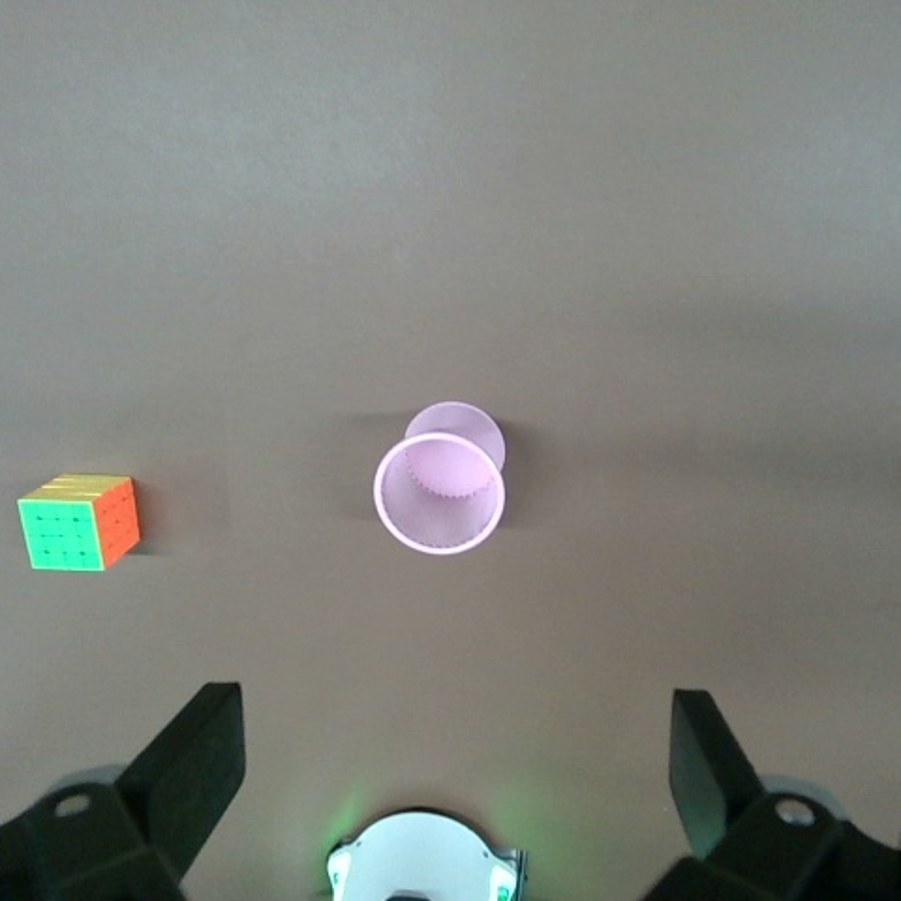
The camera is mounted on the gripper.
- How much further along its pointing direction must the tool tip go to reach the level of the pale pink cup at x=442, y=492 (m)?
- approximately 0.435 m
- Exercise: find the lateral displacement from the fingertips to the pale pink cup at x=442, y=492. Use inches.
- left: 1.6 in
